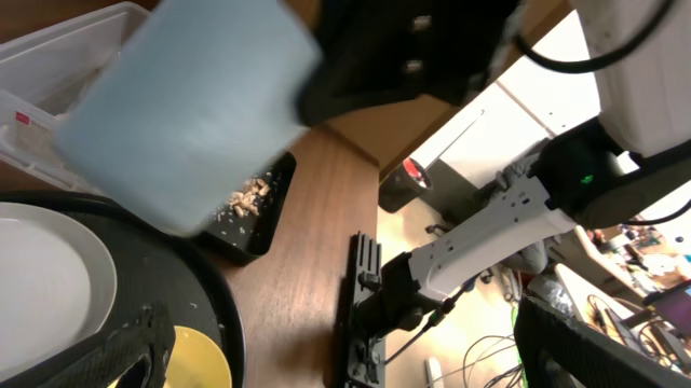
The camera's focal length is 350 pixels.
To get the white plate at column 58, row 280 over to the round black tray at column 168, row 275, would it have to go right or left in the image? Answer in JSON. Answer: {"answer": "right"}
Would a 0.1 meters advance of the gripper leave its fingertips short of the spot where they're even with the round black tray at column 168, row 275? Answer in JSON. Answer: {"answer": true}
